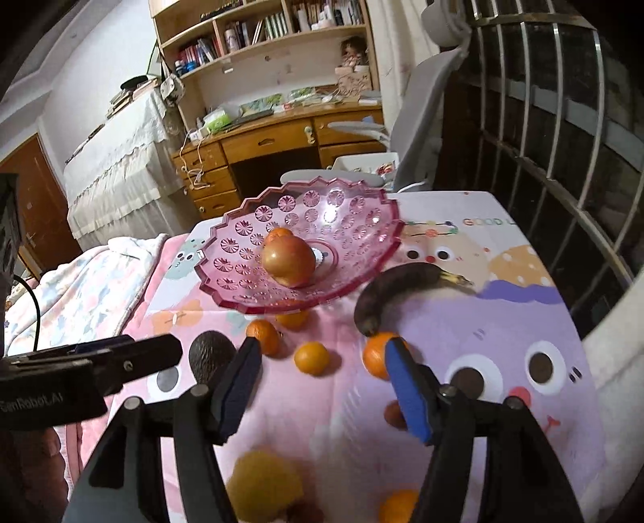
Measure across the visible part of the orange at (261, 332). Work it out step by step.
Physical size ≈ 4.4 cm
Edges: (251, 321), (278, 351)
Apparent size = √((278 - 251)² + (351 - 321)²) = 40 px
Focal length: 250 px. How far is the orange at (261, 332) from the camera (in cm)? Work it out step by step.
Distance from the camera = focal length · physical size / apparent size = 250 · 4.4 / 40 = 27.5 cm
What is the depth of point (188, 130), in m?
1.204
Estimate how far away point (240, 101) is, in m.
1.317
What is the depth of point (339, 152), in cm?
109.1
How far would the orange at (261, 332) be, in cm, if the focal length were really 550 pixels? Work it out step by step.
Distance from the camera = focal length · physical size / apparent size = 550 · 4.4 / 40 = 60.5 cm
